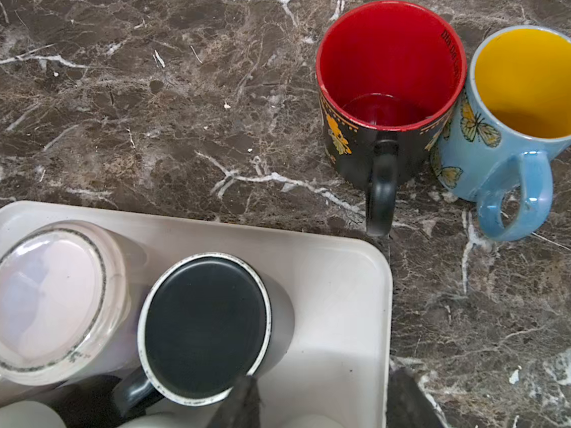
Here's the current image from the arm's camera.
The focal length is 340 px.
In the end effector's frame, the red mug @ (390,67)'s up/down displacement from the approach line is 4.8 cm up.
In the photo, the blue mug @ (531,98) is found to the right of the gripper.
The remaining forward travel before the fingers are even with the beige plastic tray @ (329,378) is 11.9 cm.
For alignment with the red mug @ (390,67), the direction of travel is right.
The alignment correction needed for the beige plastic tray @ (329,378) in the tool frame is 0.7 cm to the right and 15.5 cm down.
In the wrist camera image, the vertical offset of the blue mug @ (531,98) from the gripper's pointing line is 3.2 cm up.
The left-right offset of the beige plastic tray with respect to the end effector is 0.7 cm to the right.
